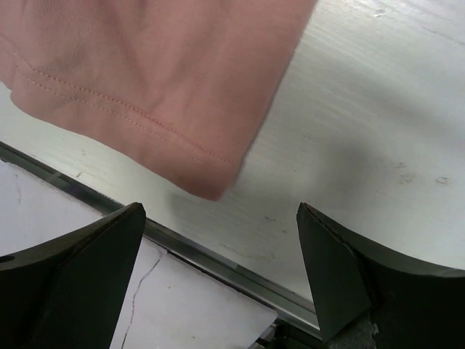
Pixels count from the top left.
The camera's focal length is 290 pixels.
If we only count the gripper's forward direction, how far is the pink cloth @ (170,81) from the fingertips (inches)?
1.8 inches
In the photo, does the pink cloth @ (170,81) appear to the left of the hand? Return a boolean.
true
